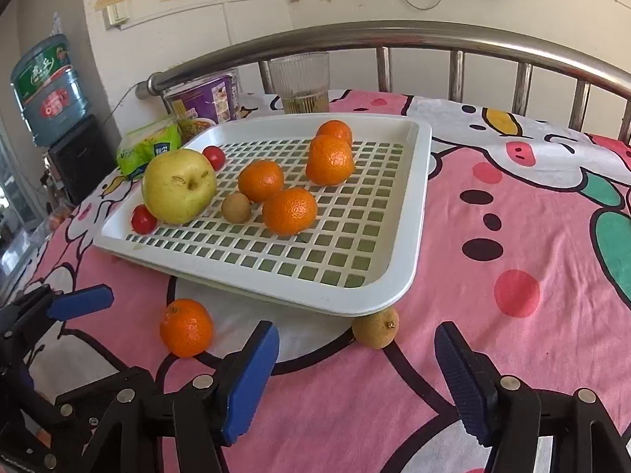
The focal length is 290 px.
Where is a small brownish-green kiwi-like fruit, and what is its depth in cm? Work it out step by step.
Location: (376, 326)
Endpoints: (354, 337), (399, 323)
Size in the image = √((399 - 354)² + (337 - 323)²) = 47 px
Physical size ≈ 2.5 cm
Depth = focal length · physical size / size in the image = 290 · 2.5 / 47 = 15.4 cm
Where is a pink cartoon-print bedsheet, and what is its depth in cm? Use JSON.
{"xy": [518, 229], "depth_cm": 21.0}
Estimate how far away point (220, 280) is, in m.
0.151
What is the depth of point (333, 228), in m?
0.211
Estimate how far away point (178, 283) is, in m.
0.201
